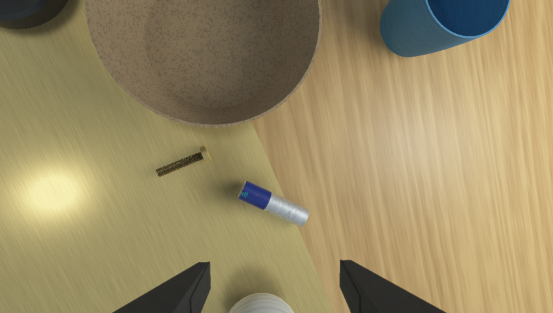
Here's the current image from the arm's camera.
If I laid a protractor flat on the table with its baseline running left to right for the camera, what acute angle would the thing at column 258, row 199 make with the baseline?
Roughly 26°.
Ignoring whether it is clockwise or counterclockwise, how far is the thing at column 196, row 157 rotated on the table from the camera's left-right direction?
Roughly 22°.
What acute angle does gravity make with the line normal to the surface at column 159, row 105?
Roughly 75°.
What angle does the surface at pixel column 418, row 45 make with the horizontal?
Roughly 85°.
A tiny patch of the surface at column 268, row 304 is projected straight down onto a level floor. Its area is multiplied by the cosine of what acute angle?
Roughly 76°.
